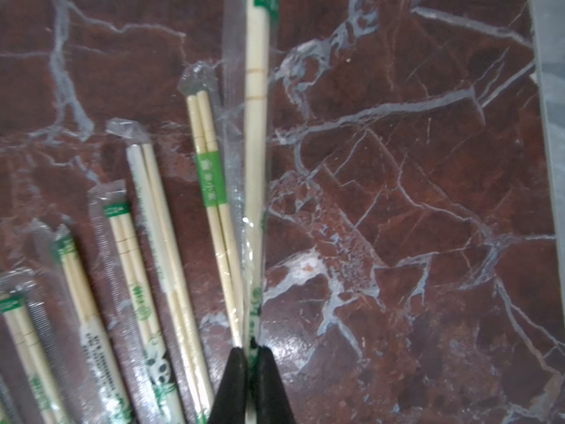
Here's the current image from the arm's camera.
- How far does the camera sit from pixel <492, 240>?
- Around 0.188 meters.
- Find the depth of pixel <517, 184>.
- About 0.189 meters.
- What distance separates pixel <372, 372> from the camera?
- Estimated at 0.175 meters.
